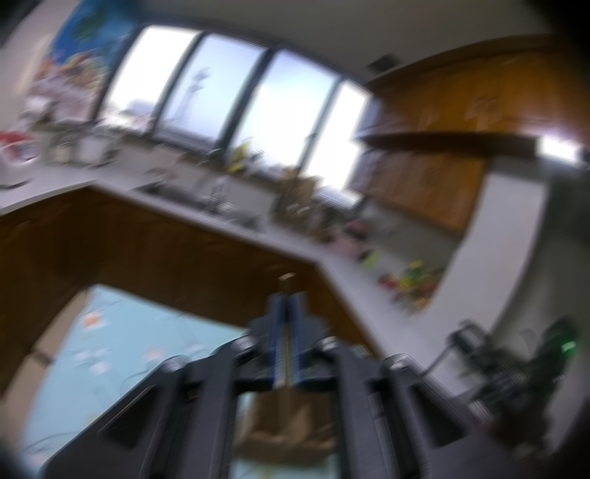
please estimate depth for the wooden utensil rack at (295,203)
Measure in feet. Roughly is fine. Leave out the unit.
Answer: 5
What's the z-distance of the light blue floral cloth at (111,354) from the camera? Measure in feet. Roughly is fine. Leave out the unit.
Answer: 1
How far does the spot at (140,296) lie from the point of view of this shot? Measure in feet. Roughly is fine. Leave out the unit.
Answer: 4
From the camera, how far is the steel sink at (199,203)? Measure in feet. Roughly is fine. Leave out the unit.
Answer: 5
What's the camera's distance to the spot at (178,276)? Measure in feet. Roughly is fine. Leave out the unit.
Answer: 4
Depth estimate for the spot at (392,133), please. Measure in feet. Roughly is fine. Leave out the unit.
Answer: 4
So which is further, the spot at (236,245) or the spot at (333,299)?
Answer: spot at (236,245)
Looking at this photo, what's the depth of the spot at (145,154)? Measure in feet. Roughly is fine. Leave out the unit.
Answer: 5
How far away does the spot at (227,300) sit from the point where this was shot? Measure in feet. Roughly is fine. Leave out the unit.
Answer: 4
